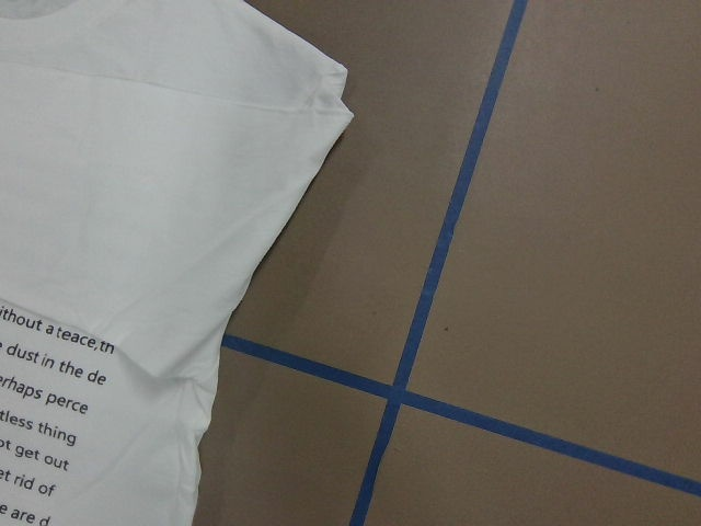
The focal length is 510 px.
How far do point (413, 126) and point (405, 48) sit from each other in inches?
2.41

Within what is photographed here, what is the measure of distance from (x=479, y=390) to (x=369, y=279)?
0.372 feet

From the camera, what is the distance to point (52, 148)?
384mm

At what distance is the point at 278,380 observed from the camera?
1.218ft

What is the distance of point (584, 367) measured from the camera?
370 mm

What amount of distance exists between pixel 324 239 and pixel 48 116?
0.231 meters

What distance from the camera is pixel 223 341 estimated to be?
37.4cm

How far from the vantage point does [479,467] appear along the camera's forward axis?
36.6cm

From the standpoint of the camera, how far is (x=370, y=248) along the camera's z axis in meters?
0.378

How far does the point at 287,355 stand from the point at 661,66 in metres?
0.358

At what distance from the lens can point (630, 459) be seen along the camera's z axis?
0.366m

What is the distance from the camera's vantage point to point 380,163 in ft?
1.254

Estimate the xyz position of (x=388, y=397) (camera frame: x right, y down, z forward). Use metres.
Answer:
(0.027, 0.099, 0.370)

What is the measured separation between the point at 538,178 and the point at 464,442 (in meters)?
0.202

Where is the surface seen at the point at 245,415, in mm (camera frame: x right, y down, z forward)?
(-77, 113, 370)

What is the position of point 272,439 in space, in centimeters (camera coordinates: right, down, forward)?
(-5.8, 13.0, 36.8)

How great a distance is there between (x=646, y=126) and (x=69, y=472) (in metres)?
0.497

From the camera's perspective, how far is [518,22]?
1.275ft
